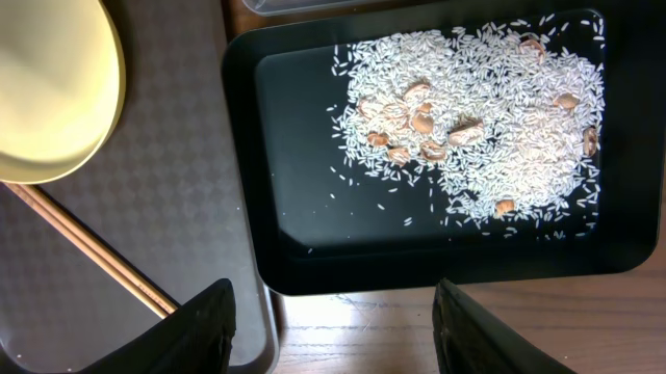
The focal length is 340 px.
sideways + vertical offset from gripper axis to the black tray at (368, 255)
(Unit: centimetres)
right 3.1, then down 9.7
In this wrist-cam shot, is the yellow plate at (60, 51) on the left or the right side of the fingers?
left
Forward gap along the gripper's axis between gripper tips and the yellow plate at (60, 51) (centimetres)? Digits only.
20.9
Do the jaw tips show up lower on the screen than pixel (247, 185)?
yes
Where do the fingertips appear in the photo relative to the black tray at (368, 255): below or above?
below
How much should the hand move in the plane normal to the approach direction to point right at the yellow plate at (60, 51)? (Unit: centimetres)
left 21.3, then up 5.8
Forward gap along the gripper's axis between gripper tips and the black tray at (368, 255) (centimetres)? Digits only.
15.9
